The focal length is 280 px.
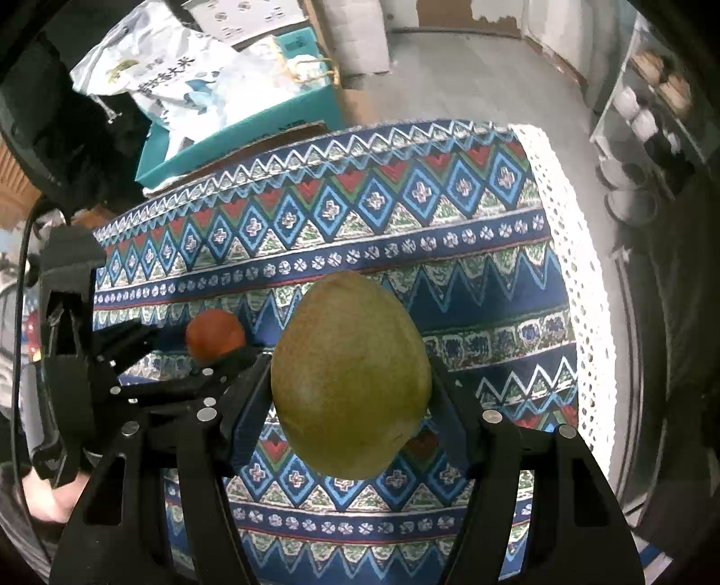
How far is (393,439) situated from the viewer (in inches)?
3.24

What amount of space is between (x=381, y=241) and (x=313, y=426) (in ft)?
0.496

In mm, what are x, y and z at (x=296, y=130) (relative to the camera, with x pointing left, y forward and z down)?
(73, 342, -228)

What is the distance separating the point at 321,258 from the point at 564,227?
0.187 metres

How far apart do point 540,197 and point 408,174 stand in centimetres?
10.6

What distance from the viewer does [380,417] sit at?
0.079m

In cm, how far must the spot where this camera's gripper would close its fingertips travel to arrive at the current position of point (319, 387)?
5.2

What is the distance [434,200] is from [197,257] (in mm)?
218

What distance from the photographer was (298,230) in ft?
0.724

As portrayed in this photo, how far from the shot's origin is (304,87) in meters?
0.288

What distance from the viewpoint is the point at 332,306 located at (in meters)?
0.087

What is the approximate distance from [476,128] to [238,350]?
0.253 metres

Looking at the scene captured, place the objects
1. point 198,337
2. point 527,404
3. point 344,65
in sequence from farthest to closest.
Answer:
point 344,65
point 198,337
point 527,404

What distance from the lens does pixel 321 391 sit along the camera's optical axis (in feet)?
0.258

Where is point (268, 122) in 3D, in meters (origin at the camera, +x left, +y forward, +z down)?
(0.108, 0.318, -0.230)

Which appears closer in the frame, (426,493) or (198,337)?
(426,493)

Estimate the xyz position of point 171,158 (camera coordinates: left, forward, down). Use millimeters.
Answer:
(266, 321, -201)

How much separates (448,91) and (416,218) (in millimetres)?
840

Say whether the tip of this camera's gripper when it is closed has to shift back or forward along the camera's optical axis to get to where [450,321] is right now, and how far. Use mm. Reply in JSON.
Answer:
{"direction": "forward", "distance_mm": 47}

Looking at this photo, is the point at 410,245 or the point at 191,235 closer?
the point at 410,245

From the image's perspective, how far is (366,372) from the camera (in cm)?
7.9

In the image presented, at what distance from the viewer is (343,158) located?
0.212m

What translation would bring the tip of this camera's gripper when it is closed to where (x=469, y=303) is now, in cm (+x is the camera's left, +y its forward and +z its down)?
(-8.1, 4.6, -2.9)

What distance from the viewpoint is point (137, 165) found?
0.507 metres

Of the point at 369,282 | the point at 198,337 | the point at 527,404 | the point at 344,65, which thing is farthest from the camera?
the point at 344,65

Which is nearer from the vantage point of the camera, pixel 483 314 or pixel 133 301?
pixel 483 314

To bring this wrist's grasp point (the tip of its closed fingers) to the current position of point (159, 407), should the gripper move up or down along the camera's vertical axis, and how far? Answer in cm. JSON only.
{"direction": "down", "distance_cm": 2.5}
